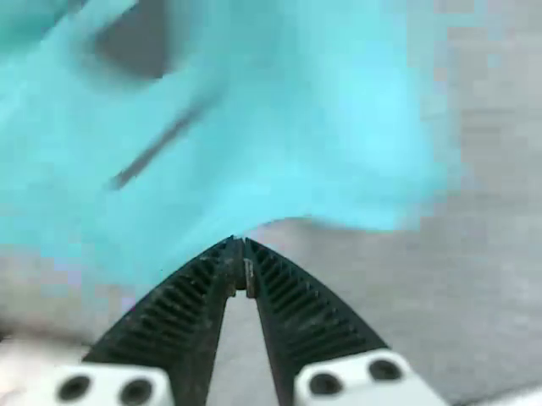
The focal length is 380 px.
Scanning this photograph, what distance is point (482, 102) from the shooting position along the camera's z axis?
0.163 metres

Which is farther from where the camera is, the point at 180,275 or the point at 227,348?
the point at 227,348

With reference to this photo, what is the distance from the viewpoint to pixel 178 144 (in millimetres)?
167

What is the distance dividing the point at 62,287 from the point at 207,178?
0.095 metres

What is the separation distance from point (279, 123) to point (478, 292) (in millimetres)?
139

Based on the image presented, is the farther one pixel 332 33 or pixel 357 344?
pixel 332 33

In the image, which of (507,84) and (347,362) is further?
(507,84)

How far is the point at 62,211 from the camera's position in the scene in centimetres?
17.7

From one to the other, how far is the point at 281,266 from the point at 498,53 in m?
0.125

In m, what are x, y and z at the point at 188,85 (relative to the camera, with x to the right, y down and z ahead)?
(-0.032, -0.046, 0.157)

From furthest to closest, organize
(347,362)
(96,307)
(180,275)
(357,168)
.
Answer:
(96,307)
(357,168)
(180,275)
(347,362)

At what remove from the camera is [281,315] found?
0.319 ft

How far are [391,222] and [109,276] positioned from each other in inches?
5.56

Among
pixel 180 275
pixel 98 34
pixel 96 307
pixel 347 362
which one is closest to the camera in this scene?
pixel 347 362

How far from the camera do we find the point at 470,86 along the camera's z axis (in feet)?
0.527

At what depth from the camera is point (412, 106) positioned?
16.3cm

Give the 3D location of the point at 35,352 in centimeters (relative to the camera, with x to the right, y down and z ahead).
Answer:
(-12.5, 8.3, 20.7)

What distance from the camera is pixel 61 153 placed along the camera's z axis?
0.547 feet

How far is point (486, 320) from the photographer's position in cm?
21.1

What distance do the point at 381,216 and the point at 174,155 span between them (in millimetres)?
101

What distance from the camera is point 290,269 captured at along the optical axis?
11.6 cm

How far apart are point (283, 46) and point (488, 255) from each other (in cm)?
14.4

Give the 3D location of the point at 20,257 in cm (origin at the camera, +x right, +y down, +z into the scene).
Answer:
(-11.8, 2.9, 18.6)
